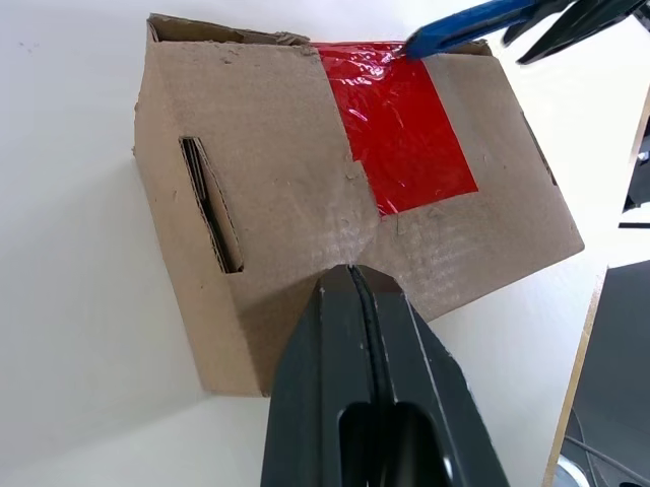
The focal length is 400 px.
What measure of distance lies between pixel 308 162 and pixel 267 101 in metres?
0.019

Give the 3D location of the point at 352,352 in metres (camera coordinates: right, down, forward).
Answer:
(0.004, 0.016, 0.062)

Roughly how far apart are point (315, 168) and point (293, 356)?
0.056m

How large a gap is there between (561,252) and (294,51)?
0.378 feet

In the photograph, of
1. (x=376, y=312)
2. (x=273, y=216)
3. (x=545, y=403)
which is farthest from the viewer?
(x=545, y=403)

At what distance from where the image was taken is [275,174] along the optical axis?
0.101 metres

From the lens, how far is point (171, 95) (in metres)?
0.094

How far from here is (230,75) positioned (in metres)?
0.103

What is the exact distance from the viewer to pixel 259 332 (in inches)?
3.39

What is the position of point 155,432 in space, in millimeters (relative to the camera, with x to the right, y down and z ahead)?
(-52, 57, 122)

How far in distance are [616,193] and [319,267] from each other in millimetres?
297

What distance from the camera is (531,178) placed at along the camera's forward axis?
0.149 meters

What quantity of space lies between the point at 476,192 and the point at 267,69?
0.076 m

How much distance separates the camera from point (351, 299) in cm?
7.5

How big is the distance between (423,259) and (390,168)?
0.028 m

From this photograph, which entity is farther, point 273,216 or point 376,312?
point 273,216

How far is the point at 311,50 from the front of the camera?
0.117 metres

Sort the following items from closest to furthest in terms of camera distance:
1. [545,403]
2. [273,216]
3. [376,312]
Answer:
[376,312], [273,216], [545,403]

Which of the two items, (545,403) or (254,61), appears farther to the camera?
(545,403)

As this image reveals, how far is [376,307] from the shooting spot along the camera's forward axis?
0.071 m

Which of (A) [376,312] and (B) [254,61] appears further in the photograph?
(B) [254,61]

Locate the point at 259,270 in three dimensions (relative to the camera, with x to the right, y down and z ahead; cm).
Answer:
(-1.5, 0.5, 9.1)

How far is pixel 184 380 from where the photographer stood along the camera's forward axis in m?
0.129
